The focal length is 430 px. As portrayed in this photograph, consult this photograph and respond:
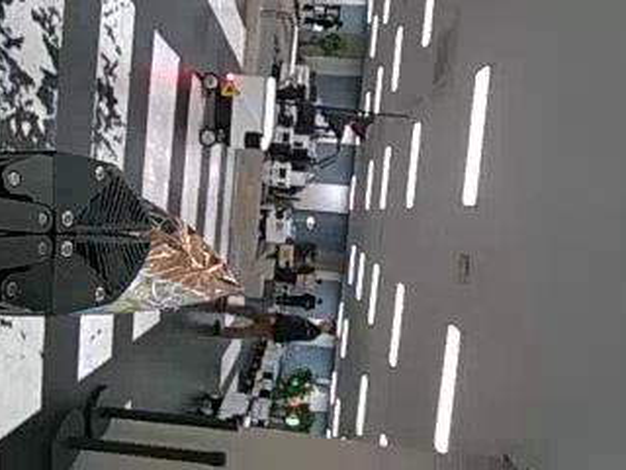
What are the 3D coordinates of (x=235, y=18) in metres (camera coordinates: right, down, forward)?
(-1.001, -2.800, 5.389)

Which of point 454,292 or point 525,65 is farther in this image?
point 454,292

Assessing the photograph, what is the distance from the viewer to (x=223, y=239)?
5963mm

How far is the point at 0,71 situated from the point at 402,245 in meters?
5.851

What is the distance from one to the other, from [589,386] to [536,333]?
1.748 feet

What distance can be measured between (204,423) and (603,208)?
8.342ft

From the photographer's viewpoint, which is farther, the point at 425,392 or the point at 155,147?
the point at 425,392

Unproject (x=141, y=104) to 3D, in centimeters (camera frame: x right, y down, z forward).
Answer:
(-117.5, -89.5, 282.4)

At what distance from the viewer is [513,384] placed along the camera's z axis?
295.5 centimetres

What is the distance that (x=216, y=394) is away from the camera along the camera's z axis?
653.3 centimetres

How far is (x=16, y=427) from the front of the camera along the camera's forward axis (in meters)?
1.805

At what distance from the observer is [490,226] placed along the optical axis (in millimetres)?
3601

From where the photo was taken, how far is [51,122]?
1.867m

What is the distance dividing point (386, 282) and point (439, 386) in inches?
132.87

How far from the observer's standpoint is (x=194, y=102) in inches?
158.75

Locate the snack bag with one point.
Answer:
(188, 267)

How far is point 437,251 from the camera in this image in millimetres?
4916

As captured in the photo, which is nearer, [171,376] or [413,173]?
[171,376]
